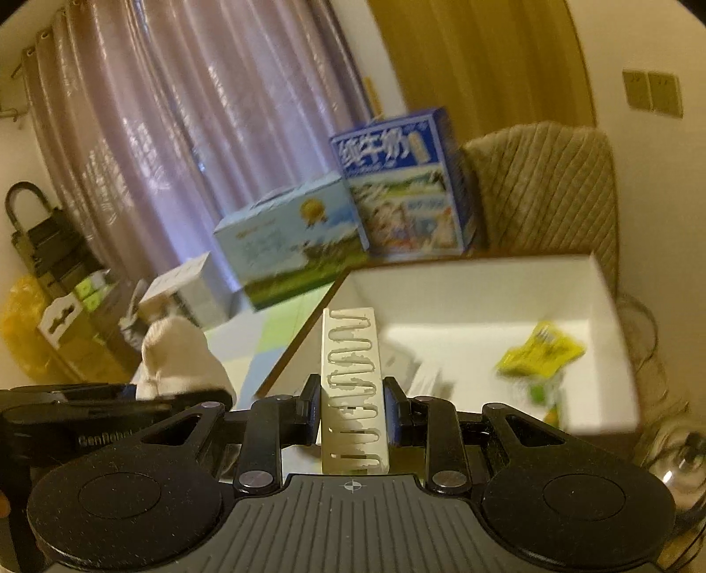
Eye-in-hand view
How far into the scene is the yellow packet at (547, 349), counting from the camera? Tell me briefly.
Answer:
Close to 0.350 meters.
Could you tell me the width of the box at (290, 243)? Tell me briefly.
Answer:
About 0.274 meters across.
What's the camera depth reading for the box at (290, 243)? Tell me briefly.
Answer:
0.639 meters, roughly.
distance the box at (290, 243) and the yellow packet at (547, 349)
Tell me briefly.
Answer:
The distance is about 0.493 meters.
